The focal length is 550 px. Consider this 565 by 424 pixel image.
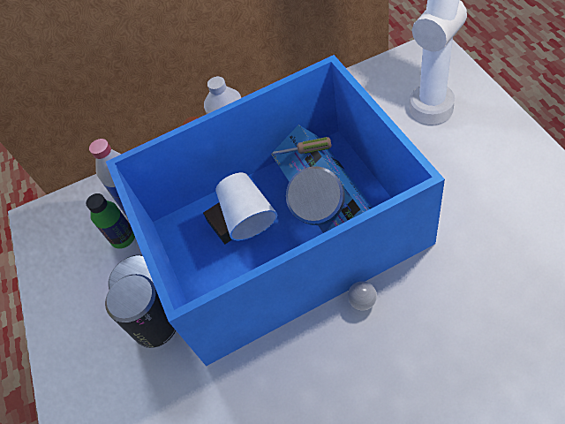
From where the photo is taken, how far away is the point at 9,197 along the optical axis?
75.54 inches

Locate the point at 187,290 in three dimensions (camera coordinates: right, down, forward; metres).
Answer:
(-0.153, 0.126, 0.888)

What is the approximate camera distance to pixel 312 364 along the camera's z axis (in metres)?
0.792

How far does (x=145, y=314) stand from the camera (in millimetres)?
760

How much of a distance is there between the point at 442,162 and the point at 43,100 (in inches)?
32.74

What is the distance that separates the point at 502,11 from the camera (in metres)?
2.049

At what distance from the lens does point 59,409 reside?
81.4cm

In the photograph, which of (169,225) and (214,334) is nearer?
(214,334)

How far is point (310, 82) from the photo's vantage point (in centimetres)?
90.0

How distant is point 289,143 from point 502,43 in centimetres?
137.8

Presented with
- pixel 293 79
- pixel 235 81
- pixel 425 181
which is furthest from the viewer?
pixel 235 81

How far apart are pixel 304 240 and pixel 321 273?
146 mm

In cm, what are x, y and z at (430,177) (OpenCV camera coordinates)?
(19.9, -4.6, 74.0)

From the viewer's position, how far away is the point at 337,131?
40.26 inches

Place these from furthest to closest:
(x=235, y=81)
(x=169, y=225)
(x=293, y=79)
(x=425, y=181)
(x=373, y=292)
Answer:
(x=235, y=81)
(x=169, y=225)
(x=293, y=79)
(x=373, y=292)
(x=425, y=181)

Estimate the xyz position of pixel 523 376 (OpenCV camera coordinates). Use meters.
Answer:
(0.323, 0.221, 0.737)

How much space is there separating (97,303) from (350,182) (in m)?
0.457

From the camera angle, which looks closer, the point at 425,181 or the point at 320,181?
the point at 425,181

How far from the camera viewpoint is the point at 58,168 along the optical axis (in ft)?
4.351

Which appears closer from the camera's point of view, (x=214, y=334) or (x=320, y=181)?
(x=214, y=334)

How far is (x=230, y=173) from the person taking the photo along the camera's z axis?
0.974m

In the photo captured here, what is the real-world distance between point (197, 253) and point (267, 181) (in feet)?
0.593

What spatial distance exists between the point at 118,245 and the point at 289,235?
29.5 cm
